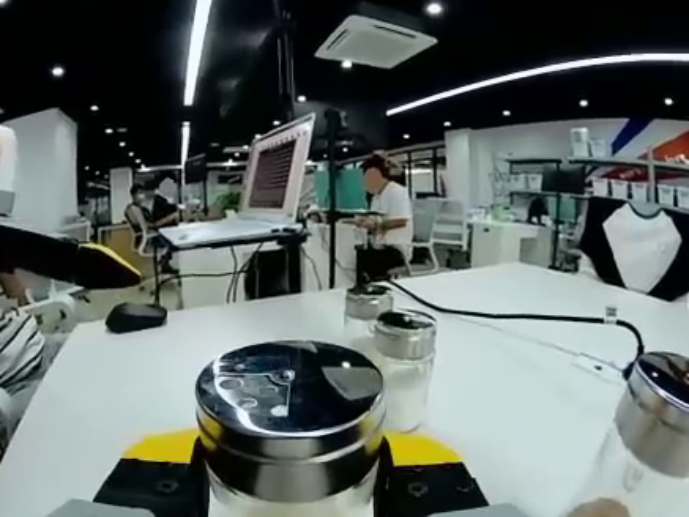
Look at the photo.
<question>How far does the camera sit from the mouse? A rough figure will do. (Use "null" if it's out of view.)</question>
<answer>About 16 inches.</answer>
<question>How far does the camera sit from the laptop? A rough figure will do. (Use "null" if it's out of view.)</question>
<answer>About 30 inches.</answer>
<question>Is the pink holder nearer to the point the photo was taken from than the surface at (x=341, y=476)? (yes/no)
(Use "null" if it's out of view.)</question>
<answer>null</answer>
